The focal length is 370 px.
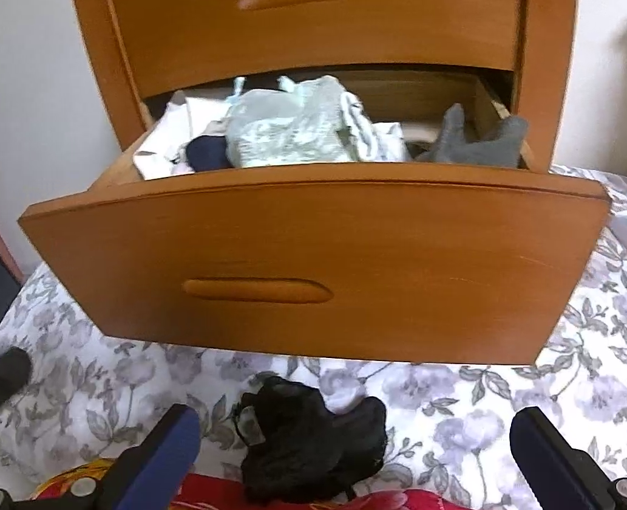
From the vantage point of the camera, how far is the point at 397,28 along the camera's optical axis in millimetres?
271

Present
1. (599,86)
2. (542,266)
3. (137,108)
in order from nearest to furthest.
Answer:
(542,266)
(137,108)
(599,86)

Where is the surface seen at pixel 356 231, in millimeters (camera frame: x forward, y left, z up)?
(179, -21, 11)

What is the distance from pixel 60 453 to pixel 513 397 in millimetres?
550

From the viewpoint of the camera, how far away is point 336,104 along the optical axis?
220 millimetres

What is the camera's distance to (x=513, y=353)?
22.0cm

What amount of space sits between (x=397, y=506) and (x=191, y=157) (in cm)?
25.1

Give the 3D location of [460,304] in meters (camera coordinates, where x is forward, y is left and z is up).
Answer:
(0.199, -0.084, -0.027)

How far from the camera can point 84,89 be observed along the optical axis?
0.764 metres

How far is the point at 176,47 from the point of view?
31.3cm

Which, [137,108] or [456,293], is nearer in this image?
[456,293]

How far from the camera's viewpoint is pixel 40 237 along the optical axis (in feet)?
0.751

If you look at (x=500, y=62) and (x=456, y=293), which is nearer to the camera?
(x=456, y=293)

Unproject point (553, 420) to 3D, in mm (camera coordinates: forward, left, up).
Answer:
(292, -243, -164)

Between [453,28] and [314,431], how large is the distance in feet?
1.149

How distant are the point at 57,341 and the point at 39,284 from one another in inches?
8.21

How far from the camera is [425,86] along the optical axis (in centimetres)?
39.7

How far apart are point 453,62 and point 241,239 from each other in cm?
24.0

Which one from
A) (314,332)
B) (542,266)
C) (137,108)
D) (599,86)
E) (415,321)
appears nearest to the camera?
(542,266)

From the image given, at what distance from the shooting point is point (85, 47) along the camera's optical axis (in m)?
0.308

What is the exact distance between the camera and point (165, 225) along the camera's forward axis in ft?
0.657

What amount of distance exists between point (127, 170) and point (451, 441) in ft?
1.346

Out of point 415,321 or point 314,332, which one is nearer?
point 415,321
